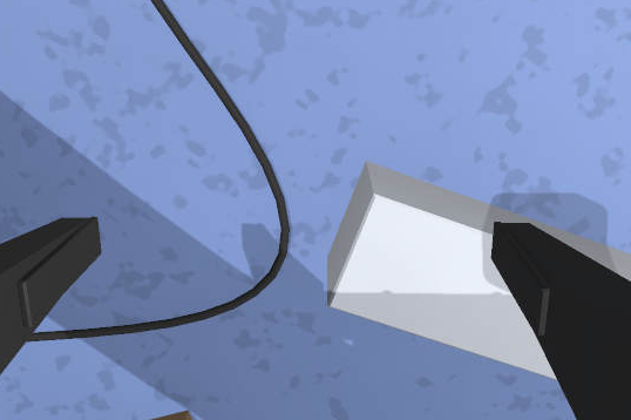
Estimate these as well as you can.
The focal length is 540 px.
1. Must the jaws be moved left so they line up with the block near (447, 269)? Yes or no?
no
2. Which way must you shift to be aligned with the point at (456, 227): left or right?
right
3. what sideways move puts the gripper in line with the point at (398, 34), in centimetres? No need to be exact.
3 right
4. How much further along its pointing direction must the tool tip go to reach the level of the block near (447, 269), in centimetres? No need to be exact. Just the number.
4
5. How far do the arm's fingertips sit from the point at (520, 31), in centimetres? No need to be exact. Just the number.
12
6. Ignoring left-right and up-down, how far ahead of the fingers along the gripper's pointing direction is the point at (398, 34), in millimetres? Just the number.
78
